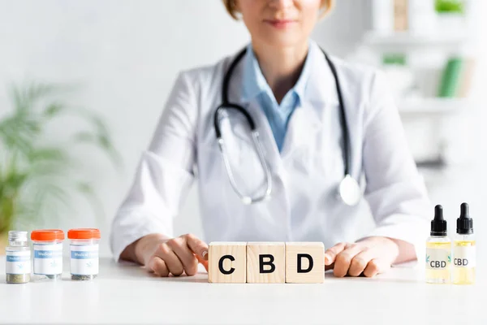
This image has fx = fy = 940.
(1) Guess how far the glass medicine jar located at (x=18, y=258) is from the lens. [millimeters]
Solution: 1163 millimeters
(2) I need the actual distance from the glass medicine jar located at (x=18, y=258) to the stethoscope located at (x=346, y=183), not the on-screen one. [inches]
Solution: 21.0 inches
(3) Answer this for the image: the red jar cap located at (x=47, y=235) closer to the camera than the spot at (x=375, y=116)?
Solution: yes
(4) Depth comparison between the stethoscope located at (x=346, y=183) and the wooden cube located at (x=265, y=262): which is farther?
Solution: the stethoscope
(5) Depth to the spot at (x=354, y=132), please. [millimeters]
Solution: 1484 millimeters
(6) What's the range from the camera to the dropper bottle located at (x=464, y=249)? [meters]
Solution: 1.148 meters
